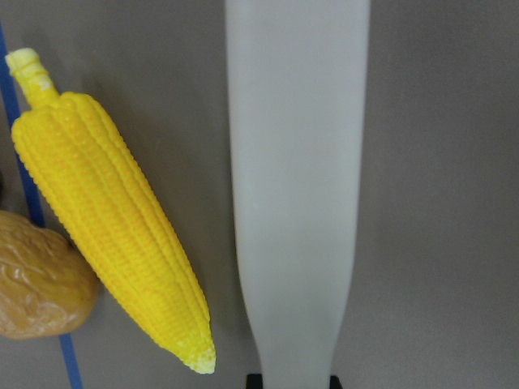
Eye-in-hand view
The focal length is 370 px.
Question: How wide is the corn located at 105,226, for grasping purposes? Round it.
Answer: The corn located at 105,226: about 5 cm.

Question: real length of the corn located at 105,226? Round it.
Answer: I make the corn located at 105,226 about 21 cm.

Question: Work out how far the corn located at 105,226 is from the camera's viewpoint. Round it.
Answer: Approximately 19 cm.

